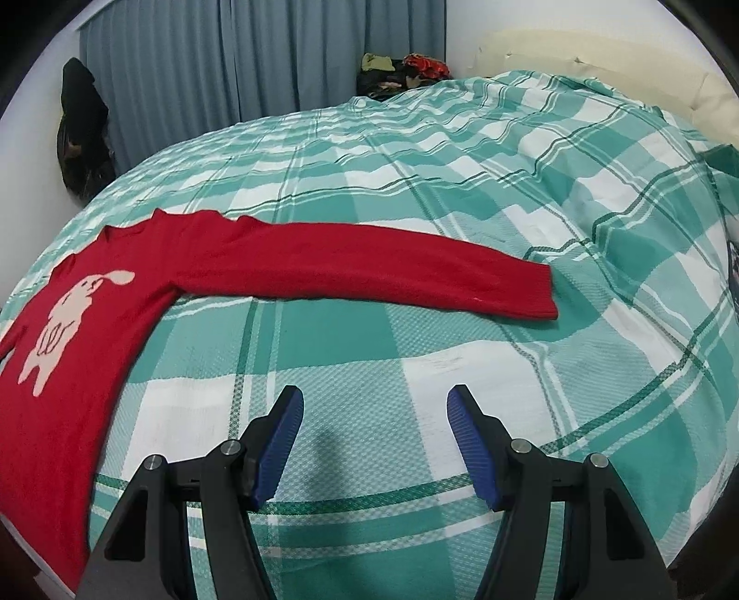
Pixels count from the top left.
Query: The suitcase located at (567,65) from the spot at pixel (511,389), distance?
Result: I can't see the suitcase here.
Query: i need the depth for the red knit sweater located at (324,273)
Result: Around 20.8cm
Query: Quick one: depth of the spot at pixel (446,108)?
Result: Around 67.8cm
